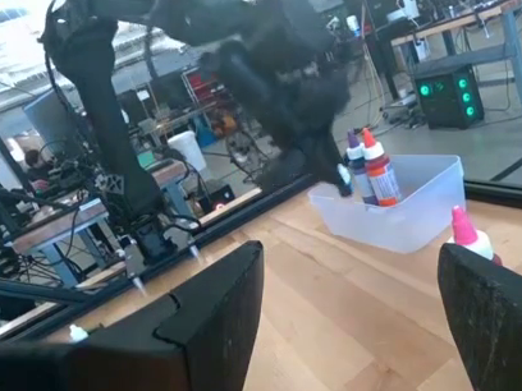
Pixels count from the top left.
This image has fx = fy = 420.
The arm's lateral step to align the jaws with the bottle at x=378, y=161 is 6.7 centimeters to the right.
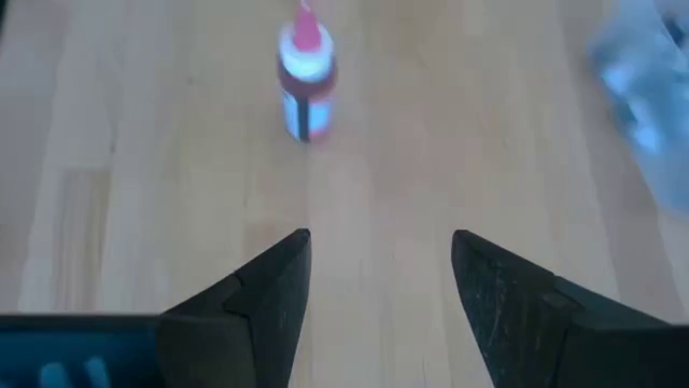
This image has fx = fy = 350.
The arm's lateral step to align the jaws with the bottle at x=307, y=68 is 3.0 centimeters to the left.
